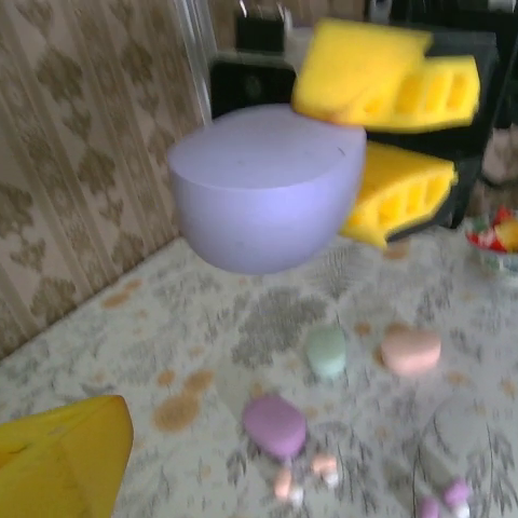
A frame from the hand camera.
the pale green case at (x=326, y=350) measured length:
2.2 inches
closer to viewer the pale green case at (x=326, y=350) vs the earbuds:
The earbuds
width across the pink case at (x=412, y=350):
2.2 inches
